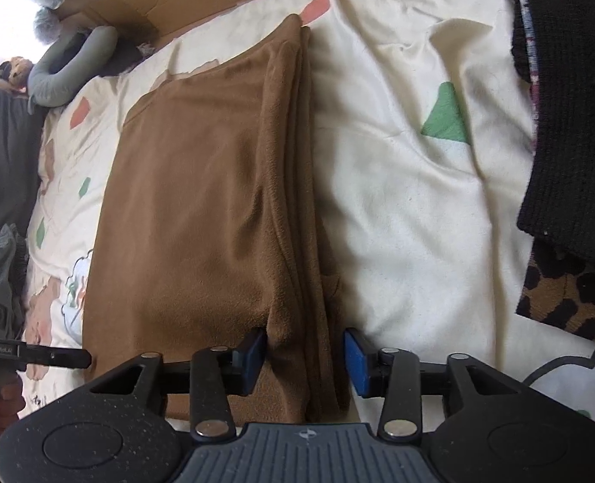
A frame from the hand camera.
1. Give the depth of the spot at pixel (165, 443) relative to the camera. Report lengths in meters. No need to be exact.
Around 0.05 meters.
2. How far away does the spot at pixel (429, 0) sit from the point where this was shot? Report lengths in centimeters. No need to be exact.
Around 20 centimeters.
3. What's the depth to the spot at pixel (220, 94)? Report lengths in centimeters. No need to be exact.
Around 26 centimeters.
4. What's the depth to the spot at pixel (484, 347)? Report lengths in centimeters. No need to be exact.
Around 11 centimeters.
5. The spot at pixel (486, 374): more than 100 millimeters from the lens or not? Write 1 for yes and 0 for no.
0
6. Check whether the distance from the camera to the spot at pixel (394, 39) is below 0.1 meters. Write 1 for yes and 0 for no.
0
